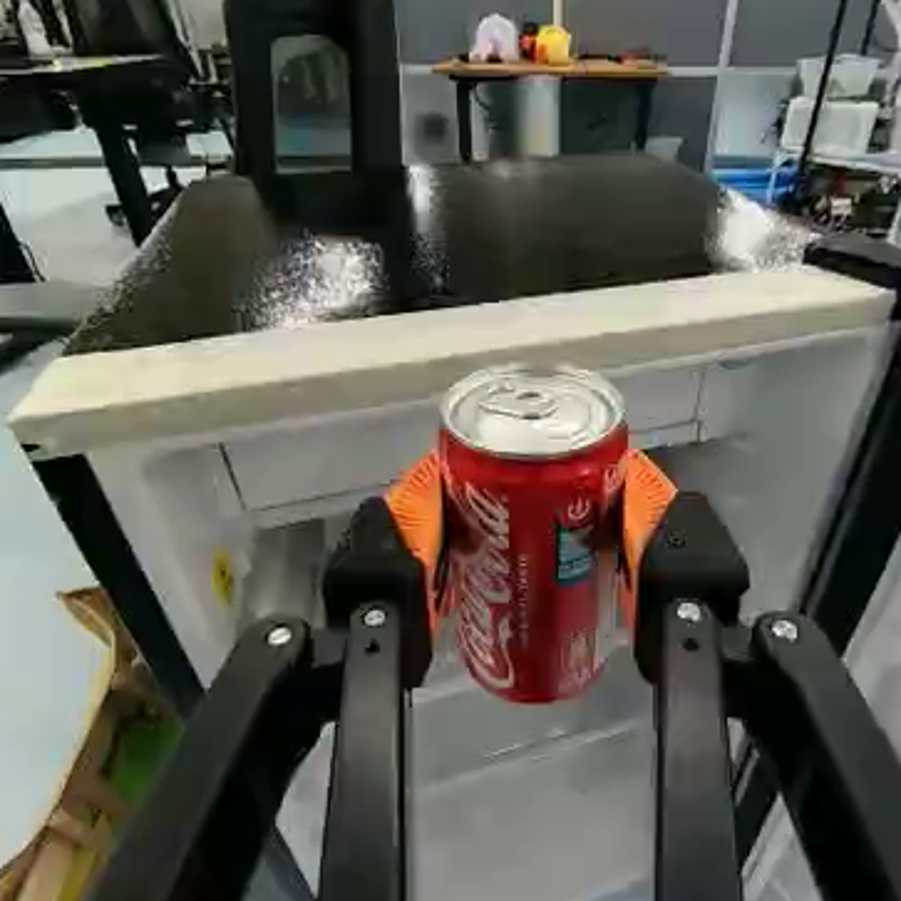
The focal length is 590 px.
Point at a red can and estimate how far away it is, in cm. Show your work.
Position in the image: (517, 591)
Edges: (533, 368), (533, 701)
Span in pixels = 701 - 368 = 333 px
Real span ≈ 11.3 cm
Depth = focal length × real span / span in pixels = 590 × 11.3 / 333 = 20.0 cm
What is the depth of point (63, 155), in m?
4.219
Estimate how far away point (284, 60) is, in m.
0.667
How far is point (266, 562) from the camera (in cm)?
43.7
